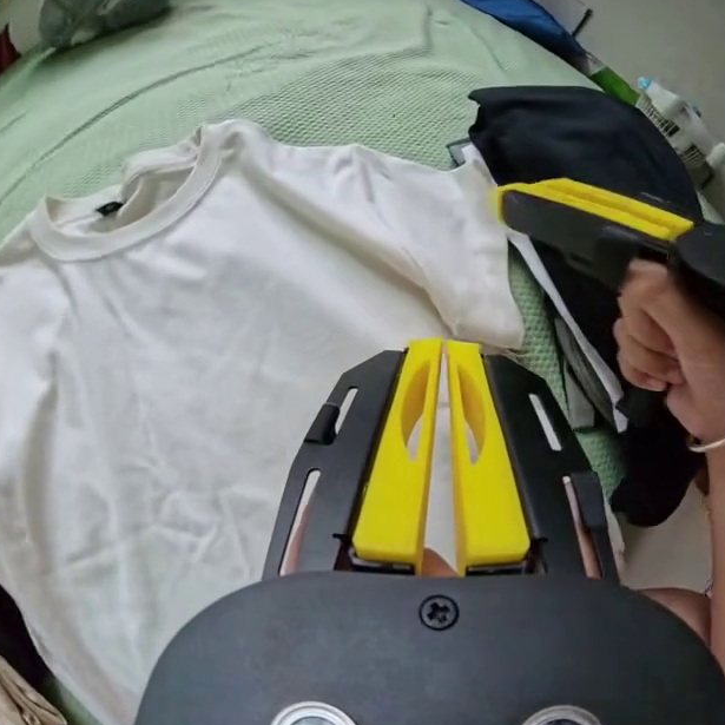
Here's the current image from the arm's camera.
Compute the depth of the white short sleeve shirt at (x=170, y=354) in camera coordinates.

Somewhere near 26.5 centimetres.

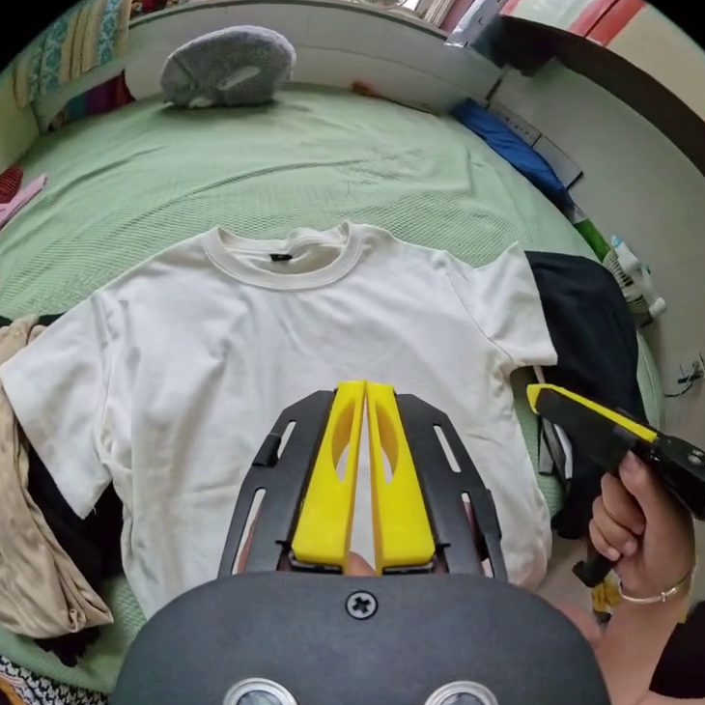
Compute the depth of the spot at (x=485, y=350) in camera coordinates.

Somewhere near 41.2 centimetres.

